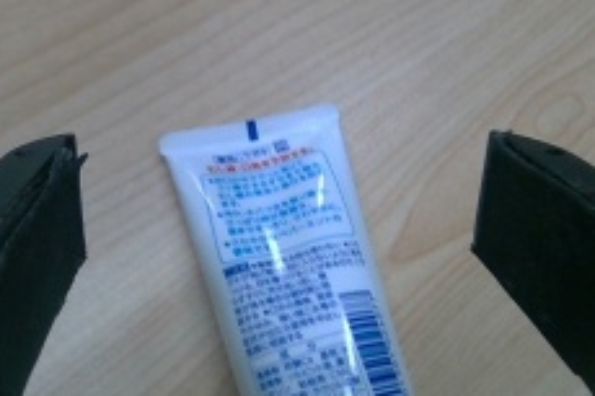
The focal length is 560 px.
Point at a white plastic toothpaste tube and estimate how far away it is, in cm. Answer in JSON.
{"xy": [262, 172], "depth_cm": 18.2}
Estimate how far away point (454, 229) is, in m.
0.19
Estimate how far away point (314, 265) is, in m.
0.16
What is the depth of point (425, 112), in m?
0.20
